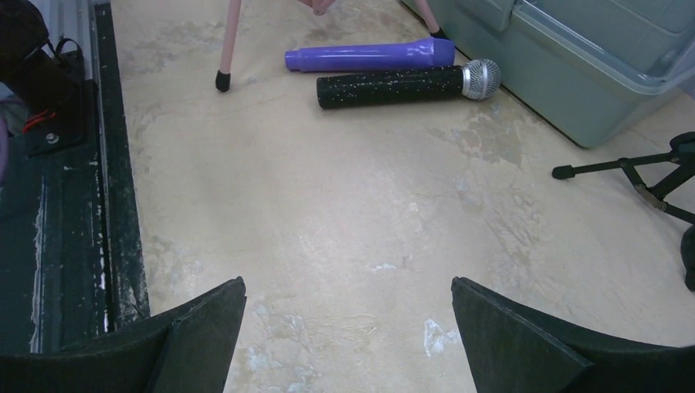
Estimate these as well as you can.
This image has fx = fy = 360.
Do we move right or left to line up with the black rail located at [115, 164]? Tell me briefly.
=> Left, I think.
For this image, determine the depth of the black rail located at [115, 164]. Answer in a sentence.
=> The depth is 0.451 m.
